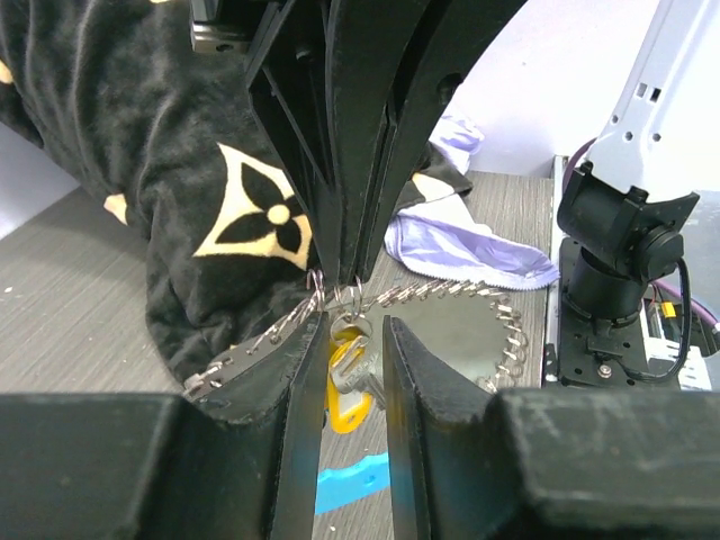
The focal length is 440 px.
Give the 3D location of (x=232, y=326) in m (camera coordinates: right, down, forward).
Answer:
(-0.123, 0.053, 0.426)

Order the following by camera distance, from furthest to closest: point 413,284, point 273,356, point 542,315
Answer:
1. point 413,284
2. point 542,315
3. point 273,356

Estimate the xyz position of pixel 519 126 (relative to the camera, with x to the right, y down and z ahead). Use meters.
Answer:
(0.236, -0.216, 0.652)

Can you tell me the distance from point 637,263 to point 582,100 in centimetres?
37.2

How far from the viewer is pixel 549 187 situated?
1.975ft

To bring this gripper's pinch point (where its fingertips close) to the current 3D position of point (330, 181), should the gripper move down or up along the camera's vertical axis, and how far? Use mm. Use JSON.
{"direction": "up", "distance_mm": 47}

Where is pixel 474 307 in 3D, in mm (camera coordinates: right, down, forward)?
(48, 15, 187)

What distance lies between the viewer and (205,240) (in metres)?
0.41

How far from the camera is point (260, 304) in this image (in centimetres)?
44.9

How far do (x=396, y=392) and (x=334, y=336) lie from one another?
0.257 feet

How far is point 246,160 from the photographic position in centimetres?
40.7

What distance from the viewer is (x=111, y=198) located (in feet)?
1.57

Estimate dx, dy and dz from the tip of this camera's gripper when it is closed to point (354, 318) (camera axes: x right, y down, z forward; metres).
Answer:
(0.000, 0.001, 0.024)

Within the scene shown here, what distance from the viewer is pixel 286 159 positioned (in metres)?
0.17

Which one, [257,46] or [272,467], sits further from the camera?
[257,46]

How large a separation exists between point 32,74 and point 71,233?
0.755 ft

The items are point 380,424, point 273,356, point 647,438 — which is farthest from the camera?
point 380,424

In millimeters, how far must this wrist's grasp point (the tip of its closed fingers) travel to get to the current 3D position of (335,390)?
45

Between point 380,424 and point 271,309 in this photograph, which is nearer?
point 380,424

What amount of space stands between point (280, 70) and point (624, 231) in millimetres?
285

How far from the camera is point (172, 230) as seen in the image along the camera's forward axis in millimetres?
420

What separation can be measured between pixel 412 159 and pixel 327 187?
1.18 inches

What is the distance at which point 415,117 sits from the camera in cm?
12.7

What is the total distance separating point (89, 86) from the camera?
418mm

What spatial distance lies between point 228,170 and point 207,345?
0.541 feet

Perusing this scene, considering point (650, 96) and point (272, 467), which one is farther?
point (650, 96)

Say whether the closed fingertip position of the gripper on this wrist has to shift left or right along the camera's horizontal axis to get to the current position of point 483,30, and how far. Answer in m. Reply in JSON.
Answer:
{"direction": "right", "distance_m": 0.033}
